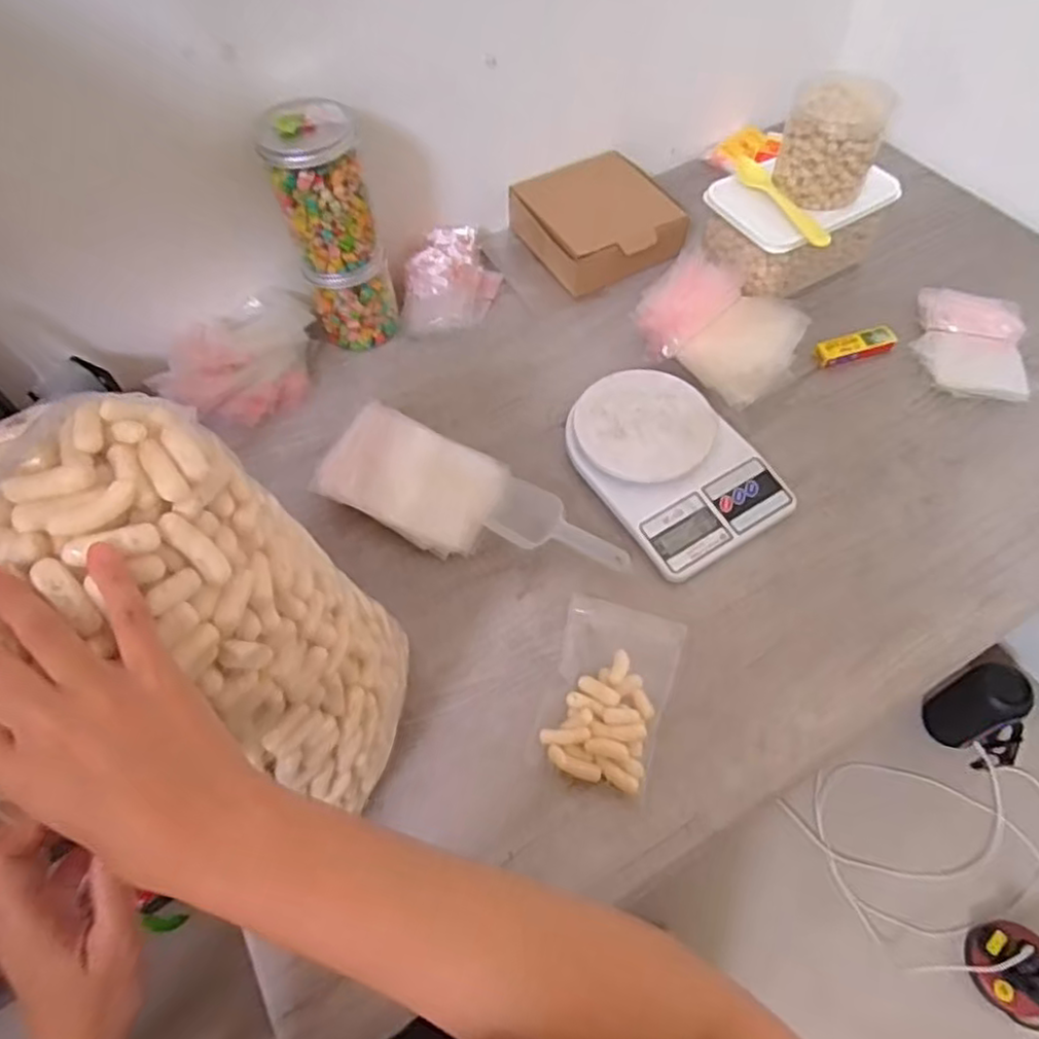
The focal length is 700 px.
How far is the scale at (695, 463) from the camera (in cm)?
68.7
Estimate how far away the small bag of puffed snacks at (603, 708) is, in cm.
57.1
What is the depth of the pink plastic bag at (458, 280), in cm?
83.1
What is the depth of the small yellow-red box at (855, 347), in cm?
77.0
